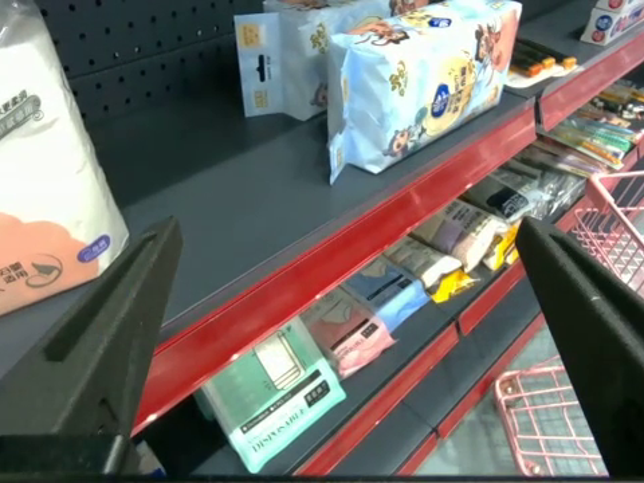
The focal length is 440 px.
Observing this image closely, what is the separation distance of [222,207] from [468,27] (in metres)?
0.271

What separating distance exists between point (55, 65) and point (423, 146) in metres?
0.304

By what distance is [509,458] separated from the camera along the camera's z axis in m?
1.095

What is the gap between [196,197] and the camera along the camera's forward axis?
0.380 m

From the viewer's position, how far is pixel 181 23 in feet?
1.642

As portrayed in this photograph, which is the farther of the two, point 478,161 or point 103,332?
point 478,161

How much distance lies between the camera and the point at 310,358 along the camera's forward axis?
2.158ft

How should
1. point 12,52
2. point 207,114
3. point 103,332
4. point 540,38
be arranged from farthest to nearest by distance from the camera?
1. point 540,38
2. point 207,114
3. point 12,52
4. point 103,332

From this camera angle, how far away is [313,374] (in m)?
0.651

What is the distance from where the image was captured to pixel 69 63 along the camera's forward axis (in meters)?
0.441

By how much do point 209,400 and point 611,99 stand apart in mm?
1438

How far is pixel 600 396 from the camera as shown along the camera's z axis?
0.090m

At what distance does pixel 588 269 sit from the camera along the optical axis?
0.103 m

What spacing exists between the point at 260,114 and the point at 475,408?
103.4 centimetres

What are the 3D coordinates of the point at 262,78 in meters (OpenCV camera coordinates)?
(-0.063, -0.171, 0.459)

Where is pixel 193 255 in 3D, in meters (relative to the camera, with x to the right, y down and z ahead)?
(-0.097, 0.011, 0.326)

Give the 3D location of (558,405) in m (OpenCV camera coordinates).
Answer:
(0.626, 0.436, 1.138)

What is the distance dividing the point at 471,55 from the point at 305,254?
243 mm

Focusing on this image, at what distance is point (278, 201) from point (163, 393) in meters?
0.174

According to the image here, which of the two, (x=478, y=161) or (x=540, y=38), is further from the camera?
(x=540, y=38)

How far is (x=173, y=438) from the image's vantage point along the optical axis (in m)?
0.620

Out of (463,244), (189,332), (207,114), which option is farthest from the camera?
(463,244)

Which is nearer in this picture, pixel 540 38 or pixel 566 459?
pixel 540 38
